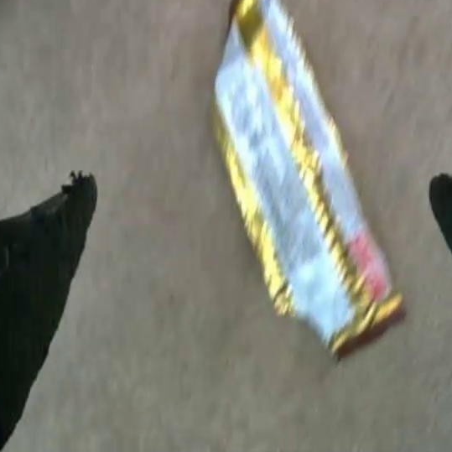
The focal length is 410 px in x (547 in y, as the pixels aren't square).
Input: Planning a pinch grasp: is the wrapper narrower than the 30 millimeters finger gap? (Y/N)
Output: N.
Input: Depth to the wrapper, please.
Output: 261 millimeters.
